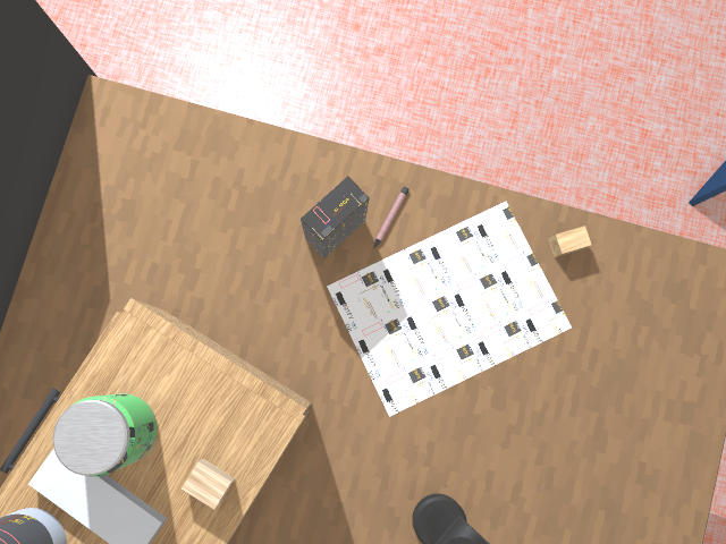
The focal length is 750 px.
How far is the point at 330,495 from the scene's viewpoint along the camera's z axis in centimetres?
107.2

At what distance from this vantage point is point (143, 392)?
2.963 feet

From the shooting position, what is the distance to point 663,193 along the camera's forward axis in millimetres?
1852

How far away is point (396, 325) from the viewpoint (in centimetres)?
110.7

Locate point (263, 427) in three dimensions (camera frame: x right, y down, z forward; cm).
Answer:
(-11.9, 18.7, 90.2)

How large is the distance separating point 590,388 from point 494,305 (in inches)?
7.15

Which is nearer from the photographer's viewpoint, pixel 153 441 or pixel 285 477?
pixel 153 441

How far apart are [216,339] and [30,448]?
29.3 centimetres

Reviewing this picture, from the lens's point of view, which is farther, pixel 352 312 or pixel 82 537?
pixel 352 312

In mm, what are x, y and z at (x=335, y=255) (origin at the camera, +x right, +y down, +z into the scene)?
(-41, -24, 1118)

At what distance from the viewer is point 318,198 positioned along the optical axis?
3.703ft

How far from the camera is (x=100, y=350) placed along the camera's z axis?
2.979ft

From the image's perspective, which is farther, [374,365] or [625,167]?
[625,167]

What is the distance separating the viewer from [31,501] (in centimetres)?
88.2

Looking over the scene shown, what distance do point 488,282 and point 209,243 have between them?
41.7 cm

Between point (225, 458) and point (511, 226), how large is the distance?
21.15 inches

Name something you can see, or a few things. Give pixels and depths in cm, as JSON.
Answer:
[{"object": "jar", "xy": [104, 434], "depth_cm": 77.3}, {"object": "pen", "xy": [391, 215], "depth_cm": 111.8}, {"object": "block", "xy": [208, 484], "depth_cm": 85.8}]

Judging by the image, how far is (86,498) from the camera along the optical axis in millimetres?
859
